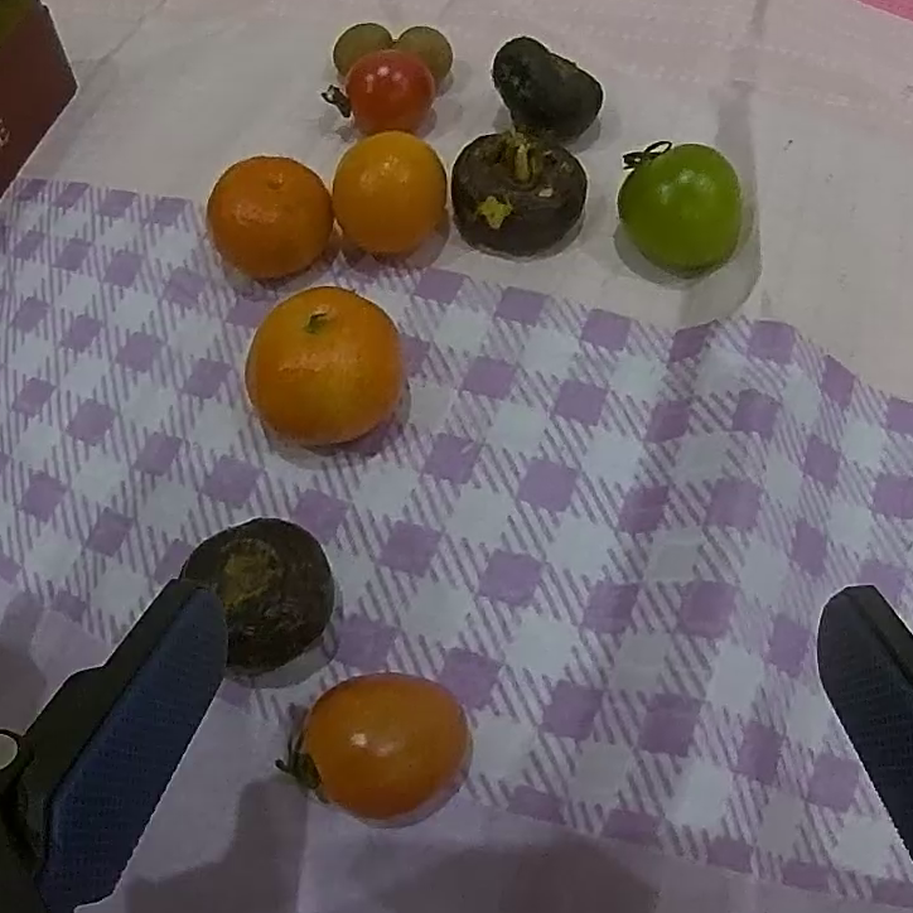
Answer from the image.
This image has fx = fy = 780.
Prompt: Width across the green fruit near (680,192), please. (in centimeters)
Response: I'd put it at 3.6 cm.

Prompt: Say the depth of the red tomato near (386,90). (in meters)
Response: 0.251 m, roughly.

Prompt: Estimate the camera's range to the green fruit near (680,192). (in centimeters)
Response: Estimated at 21.4 cm.

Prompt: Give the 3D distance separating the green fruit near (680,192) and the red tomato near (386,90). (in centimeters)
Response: Somewhere around 10.8 cm.

